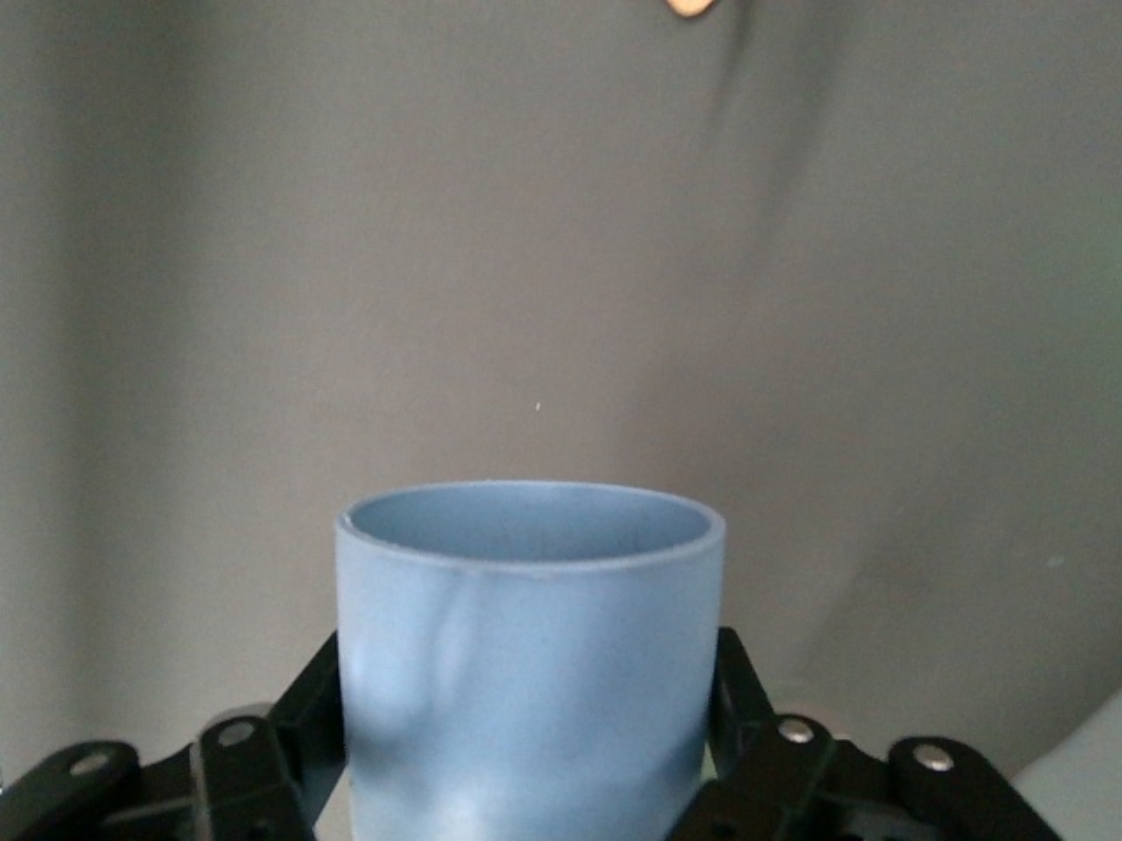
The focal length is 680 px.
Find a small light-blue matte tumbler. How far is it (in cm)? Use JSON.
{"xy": [528, 622], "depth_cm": 11.1}
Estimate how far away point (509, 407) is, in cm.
58.5
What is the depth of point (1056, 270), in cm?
51.9
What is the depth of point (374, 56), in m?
0.457
